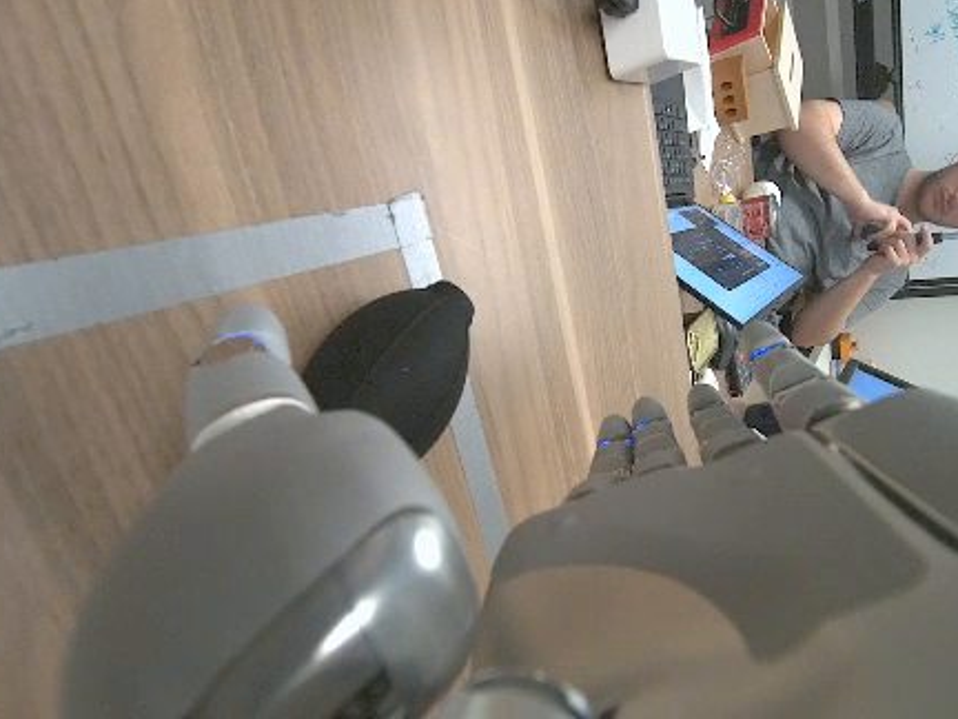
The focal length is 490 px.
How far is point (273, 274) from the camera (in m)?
0.179
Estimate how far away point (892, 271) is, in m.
1.300
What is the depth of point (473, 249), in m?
0.255
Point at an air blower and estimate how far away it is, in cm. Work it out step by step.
Position in the image: (393, 360)
Endpoints: (340, 323), (464, 384)
Size in the image = sqrt((464 - 340)**2 + (384 - 323)**2) = 138 px
Physical size ~ 4.7 cm
Distance = focal length * physical size / size in the image = 490 * 4.7 / 138 = 16.7 cm
